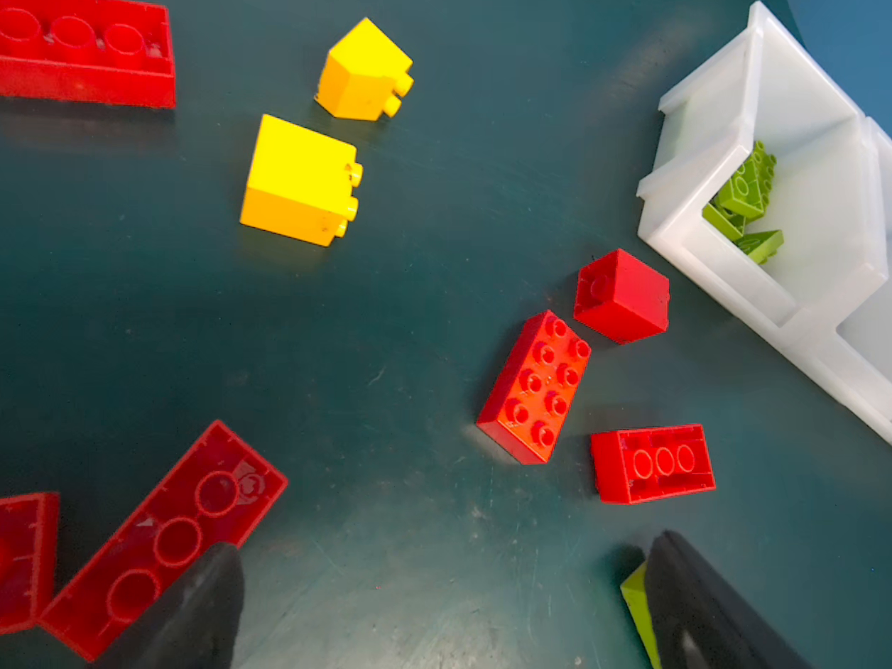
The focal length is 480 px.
Fingertips to the red cube seen at (625, 292), what's the distance? Tell me briefly.
Close to 19.0 cm.
What left-right and up-down translation of the end effector aligns it with the smooth-faced red block seen at (42, 43), leaving depth alone? Reply in plain English.
13.9 cm to the left and 8.2 cm up in the gripper's frame.
Advance the TCP 7.5 cm along its approach direction: would it remain short of the smooth-faced red block seen at (42, 43)?
Yes
